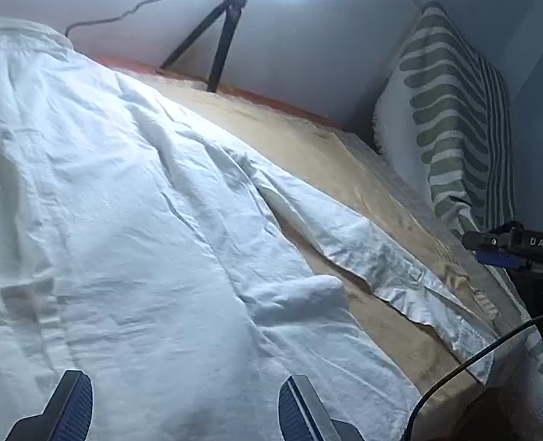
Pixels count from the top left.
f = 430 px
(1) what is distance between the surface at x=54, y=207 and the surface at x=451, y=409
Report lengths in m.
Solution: approximately 0.388 meters
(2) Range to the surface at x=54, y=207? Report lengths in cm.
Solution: approximately 25.6 centimeters
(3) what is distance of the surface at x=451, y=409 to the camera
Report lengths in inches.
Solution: approximately 14.3 inches
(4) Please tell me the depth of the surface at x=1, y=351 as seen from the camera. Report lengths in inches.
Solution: approximately 6.5 inches
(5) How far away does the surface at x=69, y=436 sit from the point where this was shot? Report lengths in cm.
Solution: approximately 8.5 centimeters
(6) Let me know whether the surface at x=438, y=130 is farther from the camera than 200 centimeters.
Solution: no
